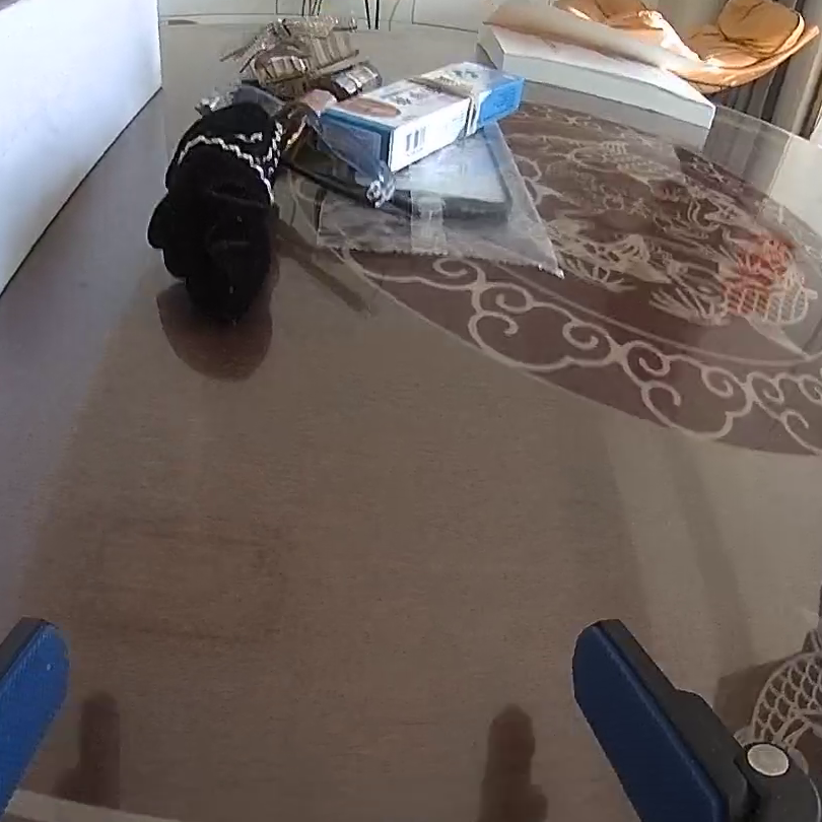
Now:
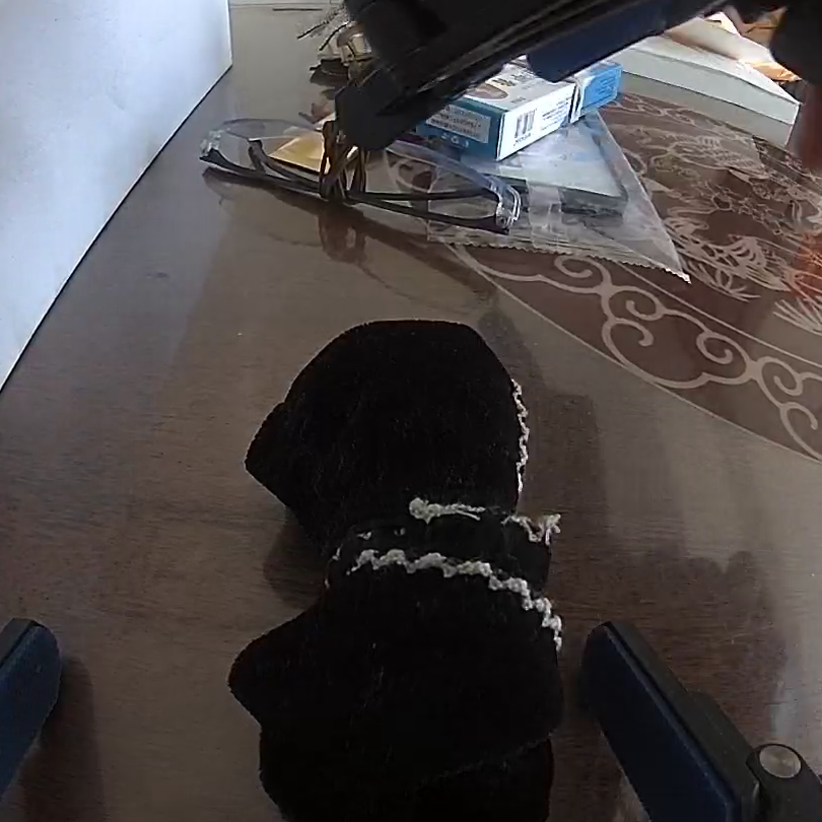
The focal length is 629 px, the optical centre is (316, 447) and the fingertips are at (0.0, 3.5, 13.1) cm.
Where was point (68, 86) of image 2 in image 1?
[9, 116]
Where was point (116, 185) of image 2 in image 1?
[49, 202]
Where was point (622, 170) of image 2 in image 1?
[511, 178]
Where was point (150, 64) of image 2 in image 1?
[84, 92]
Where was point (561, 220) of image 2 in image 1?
[442, 226]
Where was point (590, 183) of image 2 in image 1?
[476, 191]
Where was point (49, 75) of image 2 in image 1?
out of view
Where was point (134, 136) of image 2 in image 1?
[67, 158]
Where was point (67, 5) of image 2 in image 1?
[11, 42]
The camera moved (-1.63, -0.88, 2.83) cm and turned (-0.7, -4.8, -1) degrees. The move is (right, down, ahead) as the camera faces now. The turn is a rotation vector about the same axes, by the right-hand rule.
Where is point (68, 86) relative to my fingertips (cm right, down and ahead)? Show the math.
Same point in image 1: (9, 116)
Lens distortion: too large to triangulate
Estimated depth ≈ 16.8 cm
Right of the camera ≈ -8.0 cm
Down from the camera ≈ -11.7 cm
Offset = (right, down, depth) - fingertips = (-8.0, -11.7, 16.8) - (0.0, 3.5, 13.1) = (-8.0, -15.2, 3.7) cm
Is that point where the fingertips would close? no
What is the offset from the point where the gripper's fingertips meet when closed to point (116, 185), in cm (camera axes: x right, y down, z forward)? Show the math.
Same point in image 1: (49, 202)
Lens distortion: too large to triangulate
Estimated depth ≈ 22.5 cm
Right of the camera ≈ -7.9 cm
Down from the camera ≈ -10.4 cm
Offset = (right, down, depth) - fingertips = (-7.9, -10.4, 22.5) - (0.0, 3.5, 13.1) = (-7.9, -13.9, 9.4) cm
Is that point where the fingertips would close? no
